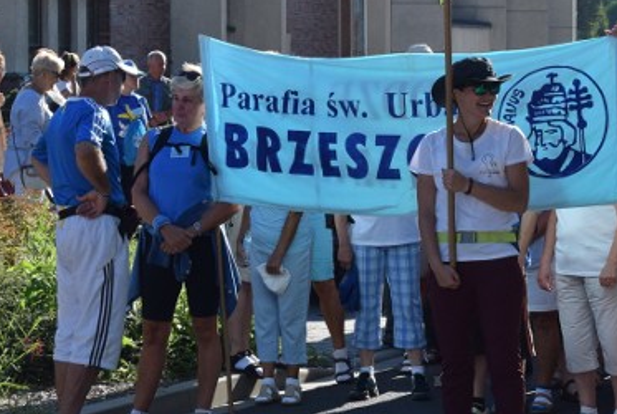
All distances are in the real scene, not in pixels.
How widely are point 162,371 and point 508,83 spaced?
247 cm

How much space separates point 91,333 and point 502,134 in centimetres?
237

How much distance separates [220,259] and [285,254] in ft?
4.05

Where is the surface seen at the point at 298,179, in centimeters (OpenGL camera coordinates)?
(-6, 15, -1093)

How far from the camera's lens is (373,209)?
11.0 m

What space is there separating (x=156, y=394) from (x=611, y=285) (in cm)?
265

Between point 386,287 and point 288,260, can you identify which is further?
point 386,287

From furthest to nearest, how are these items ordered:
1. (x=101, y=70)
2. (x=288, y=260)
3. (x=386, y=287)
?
(x=386, y=287), (x=288, y=260), (x=101, y=70)

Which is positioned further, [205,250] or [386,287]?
[386,287]

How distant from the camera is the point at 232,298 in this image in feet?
39.4

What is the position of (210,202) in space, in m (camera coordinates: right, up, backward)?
(-0.52, 0.02, -10.46)

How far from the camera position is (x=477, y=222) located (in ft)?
29.7

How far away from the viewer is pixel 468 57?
930 centimetres

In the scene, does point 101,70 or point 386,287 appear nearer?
point 101,70

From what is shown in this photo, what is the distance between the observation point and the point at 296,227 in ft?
38.2

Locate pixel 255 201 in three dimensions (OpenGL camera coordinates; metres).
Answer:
(-0.29, 0.03, -10.69)

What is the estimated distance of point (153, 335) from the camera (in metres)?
10.3

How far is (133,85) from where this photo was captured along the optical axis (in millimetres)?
14982

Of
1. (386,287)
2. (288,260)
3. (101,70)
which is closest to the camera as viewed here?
(101,70)

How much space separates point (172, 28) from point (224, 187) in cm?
3087

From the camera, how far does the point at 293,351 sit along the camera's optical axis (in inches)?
460

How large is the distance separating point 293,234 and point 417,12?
37.3m

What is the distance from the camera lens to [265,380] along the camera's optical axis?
11877mm
